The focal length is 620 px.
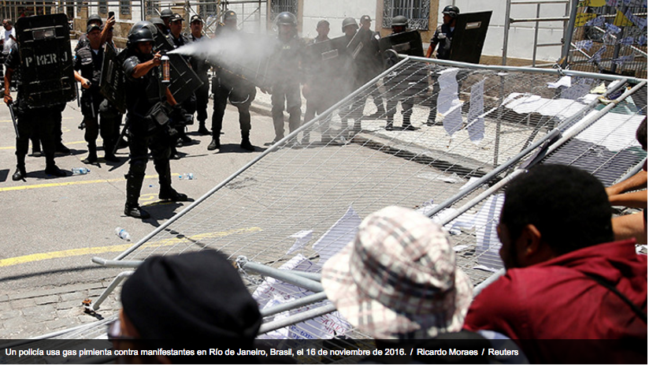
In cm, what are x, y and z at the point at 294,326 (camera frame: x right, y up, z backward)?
(-13, -63, -273)

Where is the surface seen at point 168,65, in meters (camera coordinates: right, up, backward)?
(-1.61, 1.22, -6.45)

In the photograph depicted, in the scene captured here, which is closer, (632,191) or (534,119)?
(632,191)

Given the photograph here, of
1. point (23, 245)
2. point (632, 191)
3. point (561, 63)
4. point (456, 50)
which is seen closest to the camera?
point (632, 191)

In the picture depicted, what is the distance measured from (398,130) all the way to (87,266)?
3359 mm

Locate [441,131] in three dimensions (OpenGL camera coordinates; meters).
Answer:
(1.24, 0.55, -6.61)

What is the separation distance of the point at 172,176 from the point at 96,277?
10.2 ft

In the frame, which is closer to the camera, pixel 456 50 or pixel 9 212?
pixel 9 212

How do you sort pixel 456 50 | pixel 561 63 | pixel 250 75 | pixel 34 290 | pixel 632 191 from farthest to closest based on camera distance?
pixel 250 75, pixel 456 50, pixel 561 63, pixel 34 290, pixel 632 191

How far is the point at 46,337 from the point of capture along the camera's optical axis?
308 cm

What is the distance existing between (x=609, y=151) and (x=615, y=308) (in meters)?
2.52

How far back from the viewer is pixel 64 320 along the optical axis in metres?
3.95

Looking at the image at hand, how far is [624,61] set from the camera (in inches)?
284

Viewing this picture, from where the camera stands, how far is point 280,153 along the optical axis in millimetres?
6898

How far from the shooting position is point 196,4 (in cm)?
1319

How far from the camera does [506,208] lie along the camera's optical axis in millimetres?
1560

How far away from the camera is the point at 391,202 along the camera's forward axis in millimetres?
5426

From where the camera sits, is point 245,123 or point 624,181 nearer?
point 624,181

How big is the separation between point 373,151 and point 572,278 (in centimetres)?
492

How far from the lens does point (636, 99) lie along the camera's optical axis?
389 cm

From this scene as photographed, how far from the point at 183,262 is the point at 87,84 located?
291 inches

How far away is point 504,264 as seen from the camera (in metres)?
1.65

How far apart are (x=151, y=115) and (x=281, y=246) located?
2.32 meters
